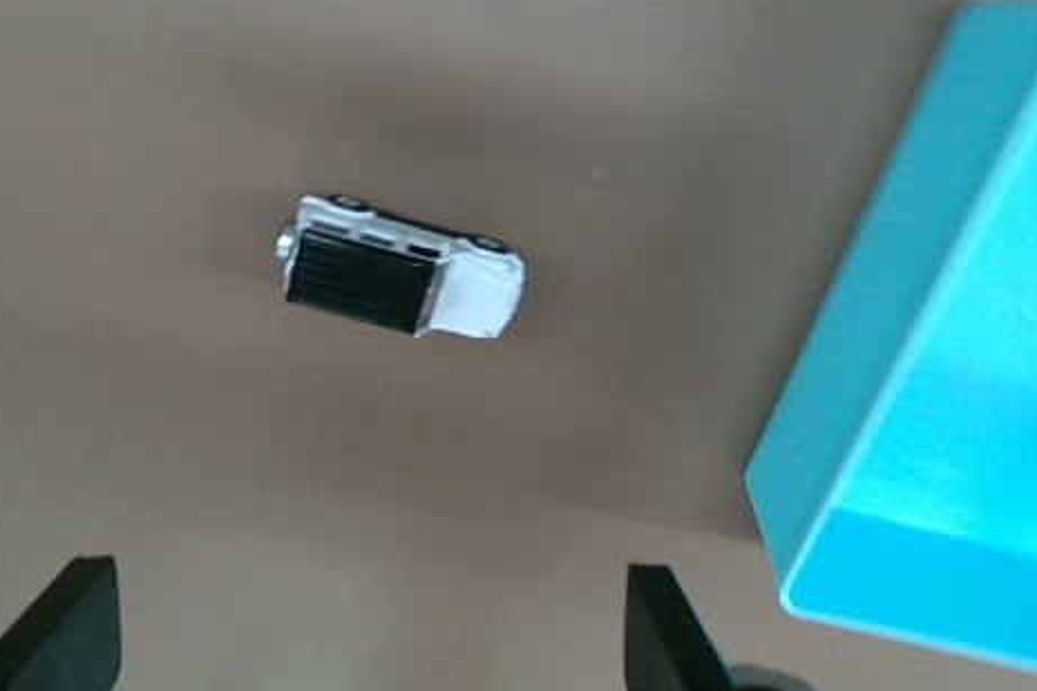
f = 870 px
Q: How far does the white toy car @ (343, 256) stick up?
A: approx. 2.0 inches
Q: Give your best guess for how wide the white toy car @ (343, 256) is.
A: approx. 2.3 inches
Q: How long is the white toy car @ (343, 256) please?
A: approx. 5.1 inches
